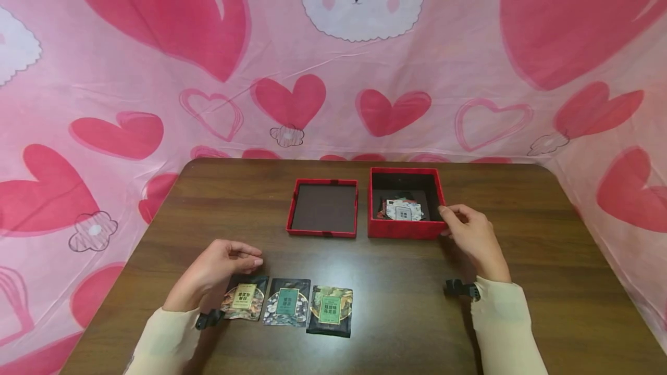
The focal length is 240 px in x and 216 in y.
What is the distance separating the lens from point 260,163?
70.8 cm

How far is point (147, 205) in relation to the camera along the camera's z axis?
0.61 m

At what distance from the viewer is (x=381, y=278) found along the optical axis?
1.583 feet

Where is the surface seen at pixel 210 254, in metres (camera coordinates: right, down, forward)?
(-0.208, 0.126, 0.405)

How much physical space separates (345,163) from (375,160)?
85mm

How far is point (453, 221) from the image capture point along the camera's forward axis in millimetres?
433

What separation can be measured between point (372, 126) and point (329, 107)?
11.0 cm

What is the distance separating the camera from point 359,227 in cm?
56.9

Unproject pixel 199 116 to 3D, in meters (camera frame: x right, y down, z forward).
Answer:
(-0.335, -0.194, 0.600)

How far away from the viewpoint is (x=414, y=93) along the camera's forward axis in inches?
19.06

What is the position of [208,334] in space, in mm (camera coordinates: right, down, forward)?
(-226, 297, 436)

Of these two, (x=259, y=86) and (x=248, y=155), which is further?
(x=248, y=155)

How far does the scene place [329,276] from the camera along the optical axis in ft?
1.60

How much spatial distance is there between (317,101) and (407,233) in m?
0.36

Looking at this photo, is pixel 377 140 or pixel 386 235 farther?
pixel 377 140

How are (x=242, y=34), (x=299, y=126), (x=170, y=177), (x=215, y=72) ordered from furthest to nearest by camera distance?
(x=170, y=177)
(x=299, y=126)
(x=215, y=72)
(x=242, y=34)

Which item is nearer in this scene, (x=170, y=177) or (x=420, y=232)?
(x=420, y=232)

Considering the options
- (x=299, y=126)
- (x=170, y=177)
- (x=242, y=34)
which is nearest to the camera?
(x=242, y=34)

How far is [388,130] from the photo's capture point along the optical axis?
0.57 m

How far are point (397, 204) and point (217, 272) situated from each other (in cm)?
39.5

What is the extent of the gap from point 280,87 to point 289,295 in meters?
0.46

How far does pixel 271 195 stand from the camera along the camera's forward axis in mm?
626

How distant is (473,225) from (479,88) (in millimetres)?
295
